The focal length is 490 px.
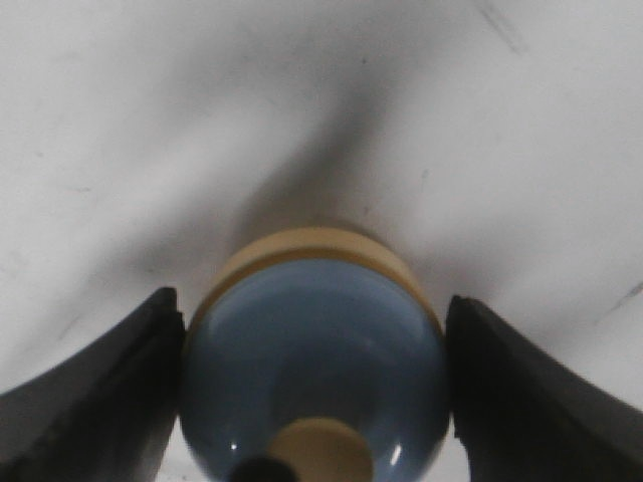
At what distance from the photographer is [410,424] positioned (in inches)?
3.59

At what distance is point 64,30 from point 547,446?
13.8 centimetres

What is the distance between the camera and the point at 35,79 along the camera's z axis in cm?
12.7

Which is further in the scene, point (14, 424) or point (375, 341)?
point (375, 341)

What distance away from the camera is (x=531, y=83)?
0.132 m

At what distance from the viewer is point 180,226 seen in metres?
0.134

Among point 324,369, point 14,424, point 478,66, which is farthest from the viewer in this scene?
point 478,66

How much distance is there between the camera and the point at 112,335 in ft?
0.298

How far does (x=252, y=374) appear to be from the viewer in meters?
0.089

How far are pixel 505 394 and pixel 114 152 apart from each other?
0.109m

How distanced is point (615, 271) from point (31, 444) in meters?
0.144

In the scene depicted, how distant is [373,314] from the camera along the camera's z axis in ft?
0.309

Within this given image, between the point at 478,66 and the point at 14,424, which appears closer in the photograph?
the point at 14,424

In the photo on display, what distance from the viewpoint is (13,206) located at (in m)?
0.132

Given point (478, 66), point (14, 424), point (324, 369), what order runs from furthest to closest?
point (478, 66)
point (324, 369)
point (14, 424)

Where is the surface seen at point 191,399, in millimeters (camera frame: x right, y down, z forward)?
(-25, 35, 95)

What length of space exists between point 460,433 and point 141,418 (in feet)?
0.212

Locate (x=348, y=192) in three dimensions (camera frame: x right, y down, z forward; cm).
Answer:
(0.7, -0.7, 13.4)

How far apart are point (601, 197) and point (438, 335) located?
6.8cm

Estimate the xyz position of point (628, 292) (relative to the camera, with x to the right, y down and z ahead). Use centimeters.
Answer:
(8.8, 2.1, 14.2)

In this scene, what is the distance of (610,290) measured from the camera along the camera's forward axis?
0.466 feet

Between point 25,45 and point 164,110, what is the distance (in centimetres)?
3.7

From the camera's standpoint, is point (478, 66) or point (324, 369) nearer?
point (324, 369)
